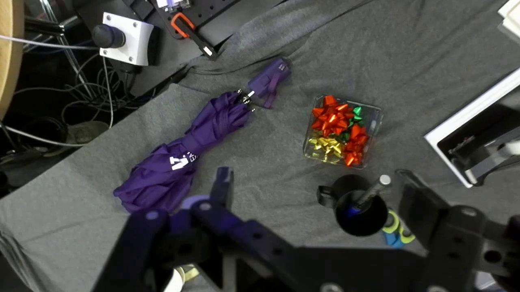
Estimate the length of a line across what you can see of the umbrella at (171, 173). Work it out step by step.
Physical span ≈ 30.9 cm
Edge pixels: (128, 211), (247, 107)
Span in the image = √((247 − 128)² + (211 − 107)²) = 158 px
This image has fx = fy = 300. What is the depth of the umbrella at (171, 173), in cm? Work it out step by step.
Depth = focal length × physical span ÷ span in the image = 300 × 30.9 ÷ 158 = 58.7 cm
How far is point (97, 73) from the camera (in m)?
1.320
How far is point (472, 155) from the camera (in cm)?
49.3
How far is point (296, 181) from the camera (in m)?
0.584
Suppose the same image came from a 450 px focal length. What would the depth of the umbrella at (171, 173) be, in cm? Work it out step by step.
Depth = focal length × physical span ÷ span in the image = 450 × 30.9 ÷ 158 = 88.0 cm
